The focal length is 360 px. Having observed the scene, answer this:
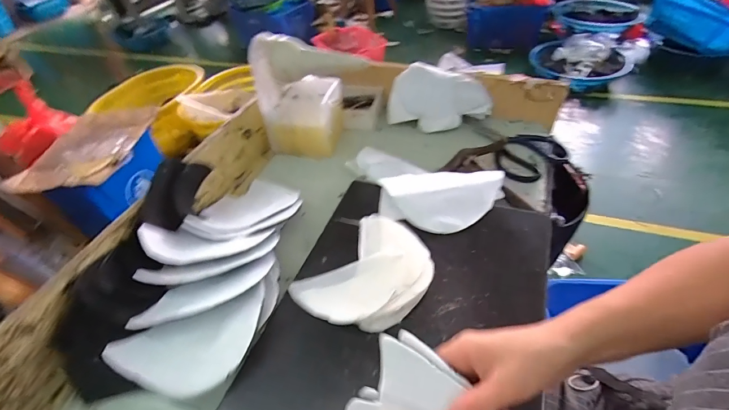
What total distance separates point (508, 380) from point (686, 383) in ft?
0.356

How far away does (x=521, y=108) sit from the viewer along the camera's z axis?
2.302 feet

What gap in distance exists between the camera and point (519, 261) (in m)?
0.454

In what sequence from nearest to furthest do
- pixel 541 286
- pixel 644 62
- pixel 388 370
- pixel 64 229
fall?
1. pixel 388 370
2. pixel 541 286
3. pixel 64 229
4. pixel 644 62

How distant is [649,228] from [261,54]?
5.112 feet

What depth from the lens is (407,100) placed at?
0.693m

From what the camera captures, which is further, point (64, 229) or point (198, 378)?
point (64, 229)

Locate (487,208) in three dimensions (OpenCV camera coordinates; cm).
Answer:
(17.9, 0.5, 52.1)

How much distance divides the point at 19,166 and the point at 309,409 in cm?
146.3

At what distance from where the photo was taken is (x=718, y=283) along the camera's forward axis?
0.280 metres

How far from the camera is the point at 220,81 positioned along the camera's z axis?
195.4 centimetres

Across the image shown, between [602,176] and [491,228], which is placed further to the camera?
[602,176]

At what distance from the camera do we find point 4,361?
1.183 feet

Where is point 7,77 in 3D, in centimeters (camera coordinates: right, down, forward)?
(-117.9, -42.2, 118.6)

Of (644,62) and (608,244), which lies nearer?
(608,244)

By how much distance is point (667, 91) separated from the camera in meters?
2.102

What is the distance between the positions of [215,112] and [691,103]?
8.345 feet

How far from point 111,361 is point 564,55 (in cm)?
265.6

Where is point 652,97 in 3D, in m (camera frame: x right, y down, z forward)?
(1.644, -0.610, 2.049)

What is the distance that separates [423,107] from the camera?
693mm

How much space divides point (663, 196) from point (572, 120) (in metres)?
0.608

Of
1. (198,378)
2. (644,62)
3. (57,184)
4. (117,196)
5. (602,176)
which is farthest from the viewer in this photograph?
(644,62)

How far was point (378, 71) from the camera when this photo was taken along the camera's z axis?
28.66 inches
